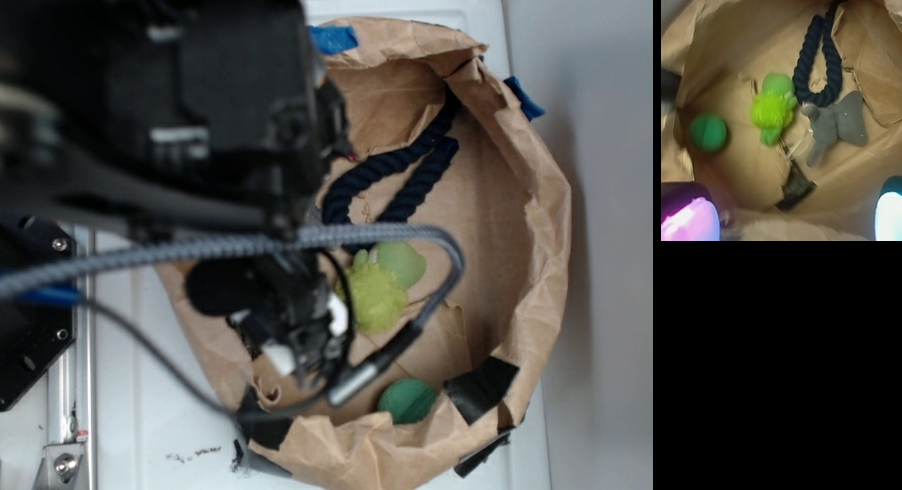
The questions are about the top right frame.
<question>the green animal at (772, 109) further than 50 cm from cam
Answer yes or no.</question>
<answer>no</answer>
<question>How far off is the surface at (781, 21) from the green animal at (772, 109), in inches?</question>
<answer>4.5 in</answer>
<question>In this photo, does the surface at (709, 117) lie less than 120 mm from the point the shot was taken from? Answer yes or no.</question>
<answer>no</answer>
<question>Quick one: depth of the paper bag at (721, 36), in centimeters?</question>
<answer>24.8 cm</answer>
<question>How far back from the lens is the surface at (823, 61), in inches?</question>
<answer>10.2 in</answer>
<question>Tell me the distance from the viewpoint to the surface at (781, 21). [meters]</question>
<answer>0.264 m</answer>
